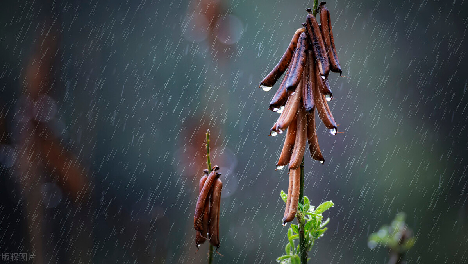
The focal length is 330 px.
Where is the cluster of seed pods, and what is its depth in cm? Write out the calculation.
Position in the image: (304, 97)
Edges: (283, 223), (323, 2)
Size in the image = sqrt((323 - 283)^2 + (223 - 2)^2) = 225 px
Physical size ≈ 10.8 cm
Depth = focal length * physical size / size in the image = 330 * 10.8 / 225 = 15.8 cm
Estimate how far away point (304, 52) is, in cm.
16.0
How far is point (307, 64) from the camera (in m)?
0.161
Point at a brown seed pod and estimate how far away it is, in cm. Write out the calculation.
Position in the image: (329, 38)
Edges: (321, 2), (340, 75)
Size in the image = sqrt((340 - 321)^2 + (75 - 2)^2) = 75 px
Physical size ≈ 3.8 cm
Depth = focal length * physical size / size in the image = 330 * 3.8 / 75 = 16.7 cm
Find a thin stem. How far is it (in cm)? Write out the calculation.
Position in the image: (208, 150)
Edges: (207, 129), (208, 170)
Size in the image = sqrt((208 - 207)^2 + (170 - 129)^2) = 41 px
Physical size ≈ 2.4 cm
Depth = focal length * physical size / size in the image = 330 * 2.4 / 41 = 19.3 cm
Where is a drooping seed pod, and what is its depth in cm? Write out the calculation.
Position in the image: (204, 216)
Edges: (197, 248), (205, 169)
Size in the image = sqrt((205 - 197)^2 + (248 - 169)^2) = 79 px
Physical size ≈ 4.5 cm
Depth = focal length * physical size / size in the image = 330 * 4.5 / 79 = 18.8 cm
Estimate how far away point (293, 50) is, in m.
0.166
